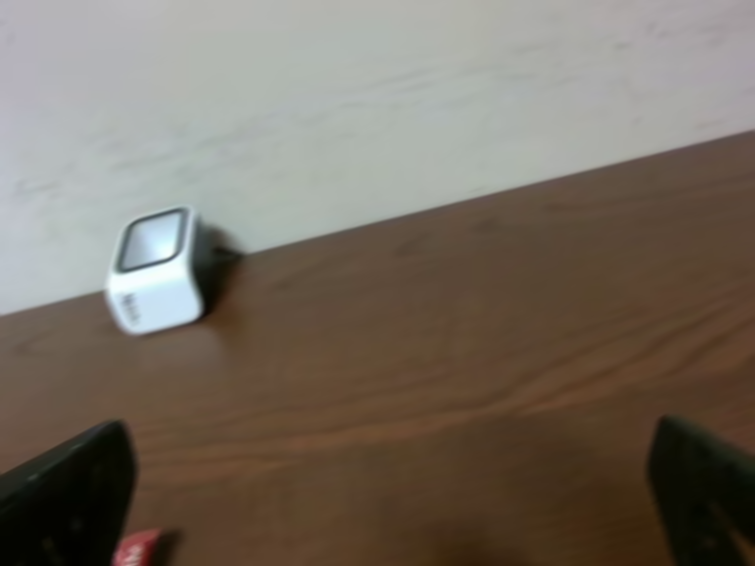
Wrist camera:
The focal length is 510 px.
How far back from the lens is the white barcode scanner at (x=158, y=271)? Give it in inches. That's 19 in.
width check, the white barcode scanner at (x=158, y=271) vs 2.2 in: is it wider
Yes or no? Yes.
